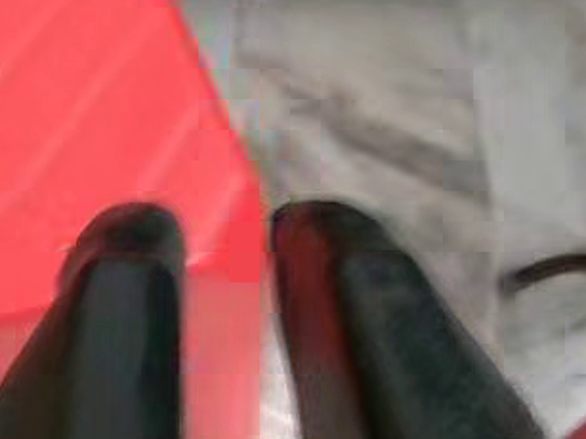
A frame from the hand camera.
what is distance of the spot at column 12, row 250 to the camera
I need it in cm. 30.9
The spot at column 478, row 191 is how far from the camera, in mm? 946
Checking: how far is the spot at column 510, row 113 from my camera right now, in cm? 102.4
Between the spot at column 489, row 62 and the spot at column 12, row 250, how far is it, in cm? 87.8
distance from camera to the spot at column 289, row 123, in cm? 95.3
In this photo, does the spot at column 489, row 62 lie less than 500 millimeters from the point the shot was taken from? no
